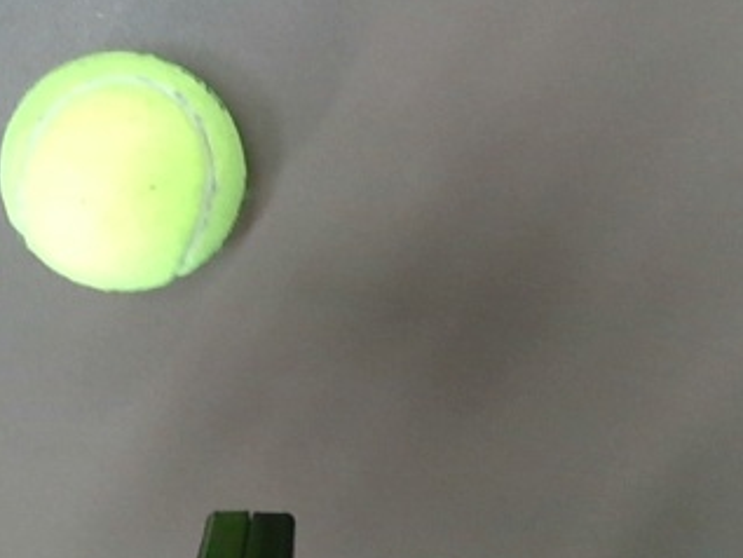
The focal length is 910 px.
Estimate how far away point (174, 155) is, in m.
0.23
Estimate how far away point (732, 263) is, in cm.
29.5
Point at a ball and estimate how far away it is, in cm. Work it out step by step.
Pixel: (120, 174)
Edge pixels: (123, 52), (123, 291)
Size in pixels = 291 - 52 = 239 px
Real size ≈ 6.4 cm
Distance = focal length × real size / size in pixels = 910 × 6.4 / 239 = 24.4 cm
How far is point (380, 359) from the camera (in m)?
0.29
